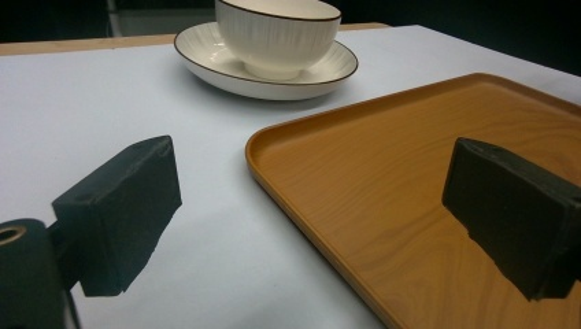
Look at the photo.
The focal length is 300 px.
Distance of the point at (378, 280) from the lens (m)? -> roughly 0.140 m
distance from camera to the point at (522, 313) (m)? -> roughly 0.136 m
Is the point at (181, 248) in excess of 0.2 m from the lens? Answer yes or no. -> no
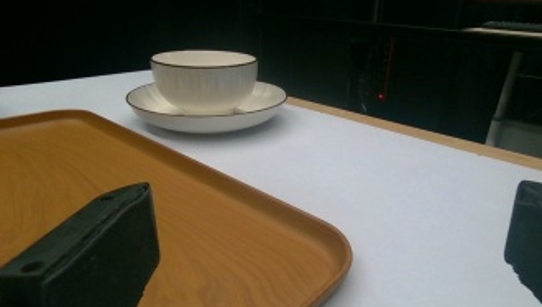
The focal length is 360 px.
Distance of the point at (220, 281) from the lens (m)? -> roughly 0.180 m
distance from camera to the point at (483, 82) (m)? -> roughly 1.393 m
Is the point at (166, 96) in excess of 0.6 m from the lens? Answer yes or no. -> no
